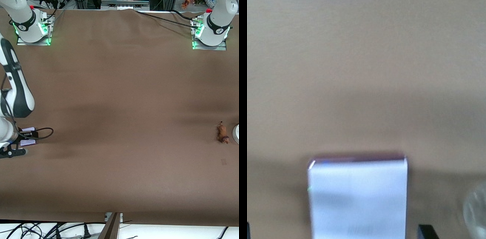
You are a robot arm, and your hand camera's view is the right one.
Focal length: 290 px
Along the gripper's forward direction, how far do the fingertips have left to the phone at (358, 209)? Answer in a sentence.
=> Measured along the approach axis, the fingertips are short of the phone at (358, 209) by 6.0 centimetres.
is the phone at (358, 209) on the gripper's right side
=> yep
